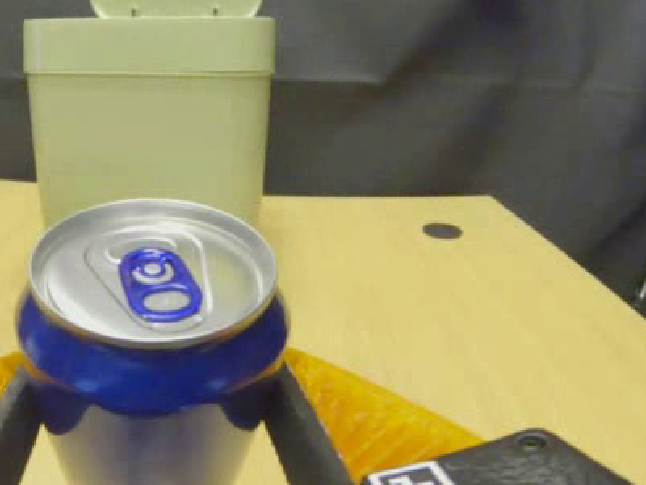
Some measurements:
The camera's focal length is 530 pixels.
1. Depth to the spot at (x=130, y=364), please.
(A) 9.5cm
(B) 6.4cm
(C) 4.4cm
A
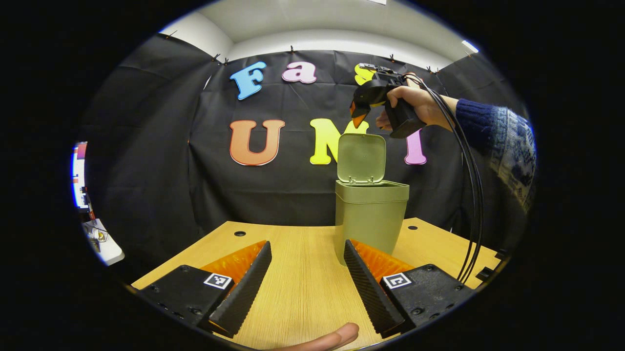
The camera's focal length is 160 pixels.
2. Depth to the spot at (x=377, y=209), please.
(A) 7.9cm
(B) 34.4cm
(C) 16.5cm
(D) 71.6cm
B
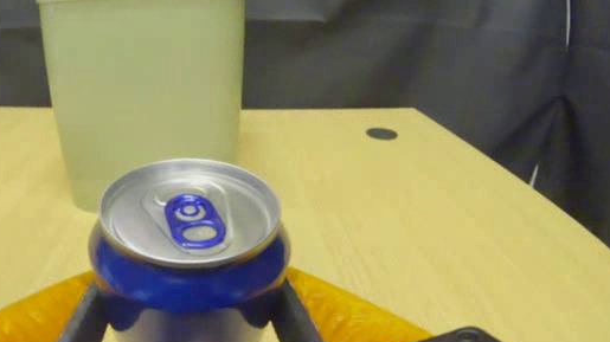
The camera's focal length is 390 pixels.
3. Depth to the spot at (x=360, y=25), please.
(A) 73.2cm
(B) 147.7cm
A
